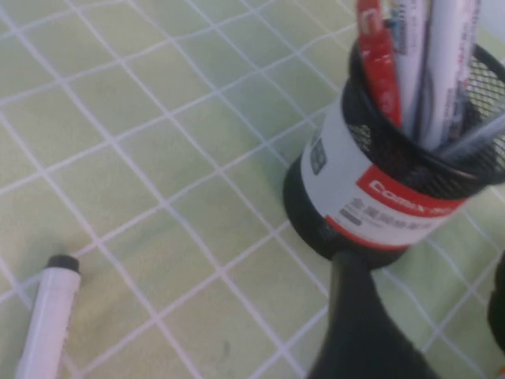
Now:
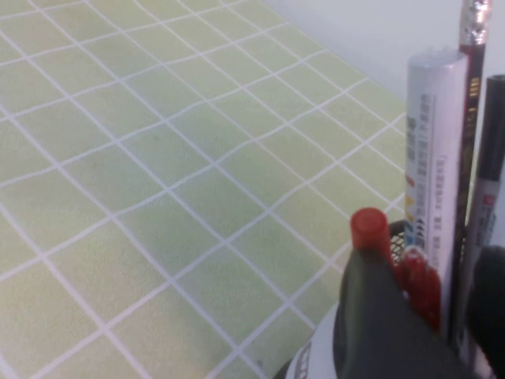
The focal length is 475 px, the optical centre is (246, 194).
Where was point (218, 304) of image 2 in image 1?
[254, 112]
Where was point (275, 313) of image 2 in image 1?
[297, 125]
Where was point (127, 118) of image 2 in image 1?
out of view
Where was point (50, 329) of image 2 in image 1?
[130, 109]
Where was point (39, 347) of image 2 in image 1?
[123, 118]
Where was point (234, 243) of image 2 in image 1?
[269, 73]
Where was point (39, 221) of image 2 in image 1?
[117, 35]
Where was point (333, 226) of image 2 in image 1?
hidden
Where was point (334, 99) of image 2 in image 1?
out of view
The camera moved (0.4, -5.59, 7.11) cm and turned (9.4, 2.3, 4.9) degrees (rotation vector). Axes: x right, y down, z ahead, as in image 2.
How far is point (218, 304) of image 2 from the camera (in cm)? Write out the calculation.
In image 1: (254, 112)
Lens distortion: small
Without the rotation = (254, 112) rotated by (-9.4, -2.3, -4.9) degrees = (231, 191)
Disparity in y = 191 - 304 = -113 px
Pixels from centre = 191 - 194 = -3 px
Depth = (focal length · move down - pixels from centre · move ahead) / disparity = (475 · (-5.59) - (-3) · 7.11) / (-113) = (-2655.25 - (-21.33)) / (-113) = -2633.92 / (-113) = 23.3 cm
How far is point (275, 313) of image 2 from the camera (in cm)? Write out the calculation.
In image 1: (297, 125)
Lens distortion: small
Without the rotation = (297, 125) rotated by (-9.4, -2.3, -4.9) degrees = (275, 200)
Disparity in y = 200 - 313 = -113 px
Pixels from centre = 200 - 194 = 6 px
Depth = (focal length · move down - pixels from centre · move ahead) / disparity = (475 · (-5.59) - 6 · 7.11) / (-113) = (-2655.25 - 42.66) / (-113) = -2697.91 / (-113) = 23.9 cm
